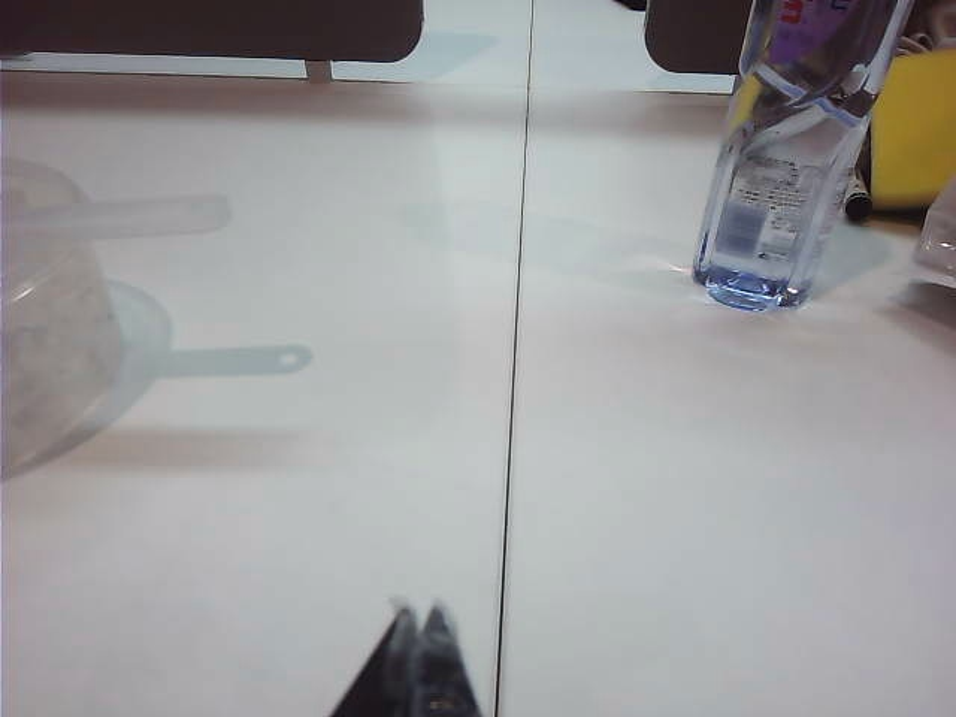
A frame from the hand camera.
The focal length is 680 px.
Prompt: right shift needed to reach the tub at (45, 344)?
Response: No

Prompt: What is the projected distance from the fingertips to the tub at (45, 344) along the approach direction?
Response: 6.3 inches

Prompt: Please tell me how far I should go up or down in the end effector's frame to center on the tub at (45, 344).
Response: 2.0 inches down

